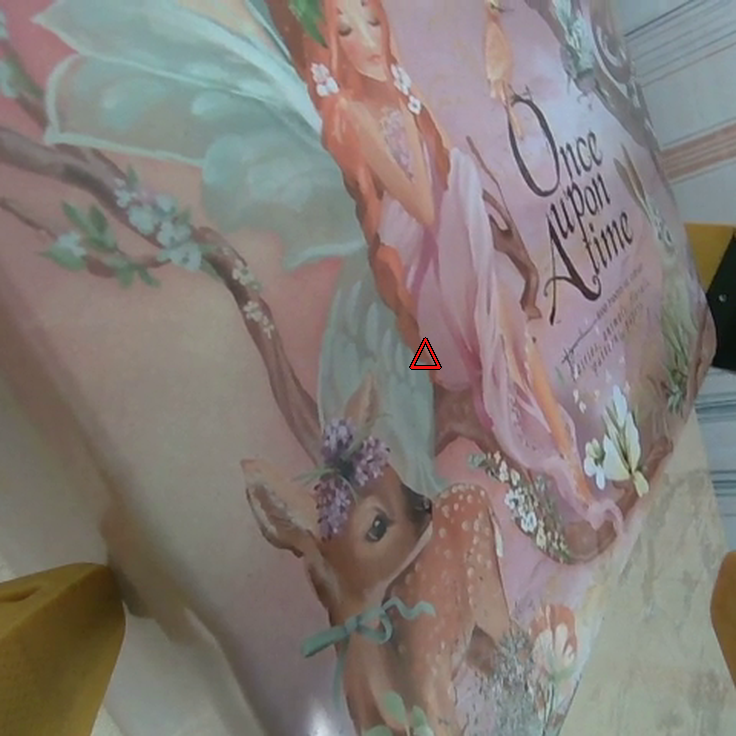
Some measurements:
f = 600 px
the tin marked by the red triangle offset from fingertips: right 0.1 inches, up 1.0 inches, forward 1.2 inches
